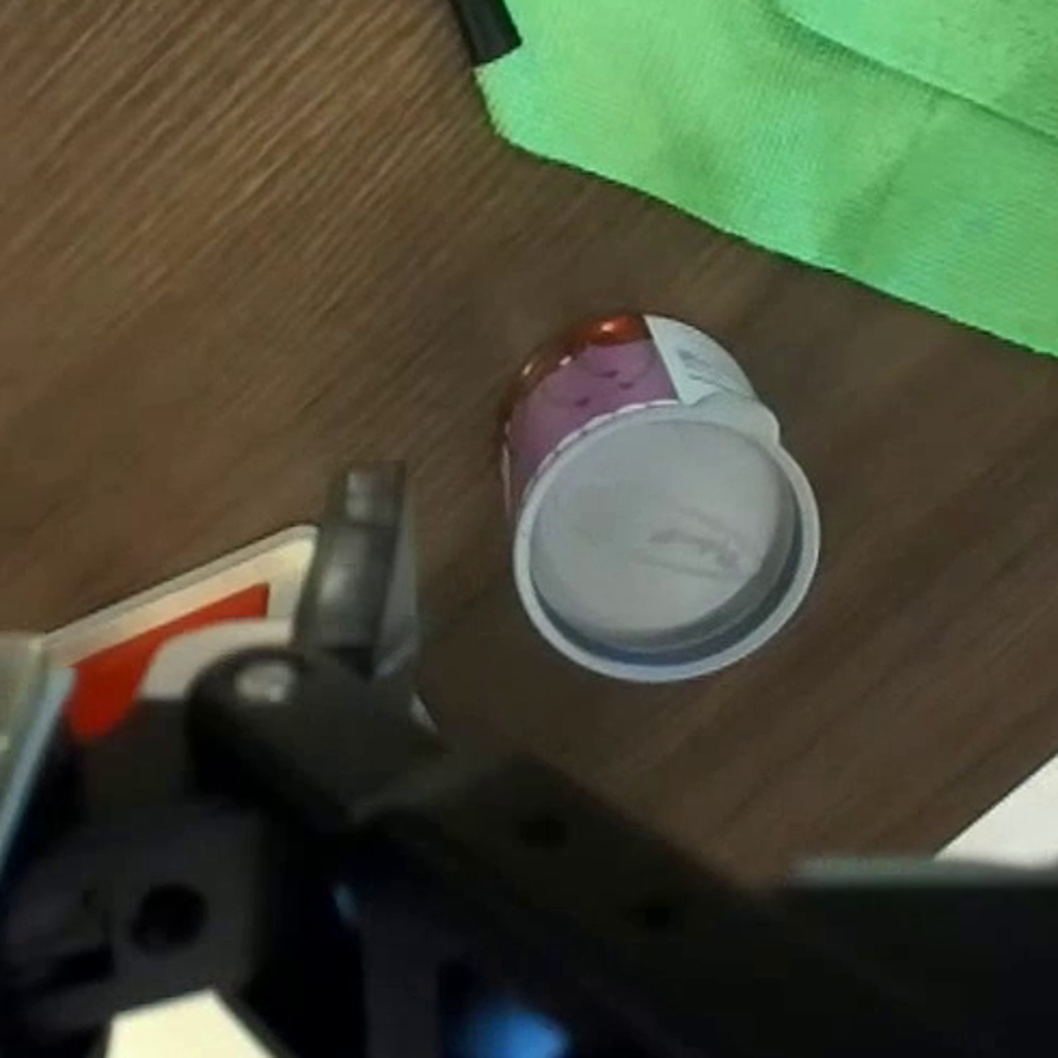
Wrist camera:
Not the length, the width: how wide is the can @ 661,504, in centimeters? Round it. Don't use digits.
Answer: Six centimetres
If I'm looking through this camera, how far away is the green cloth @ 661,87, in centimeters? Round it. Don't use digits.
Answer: Thirty-five centimetres
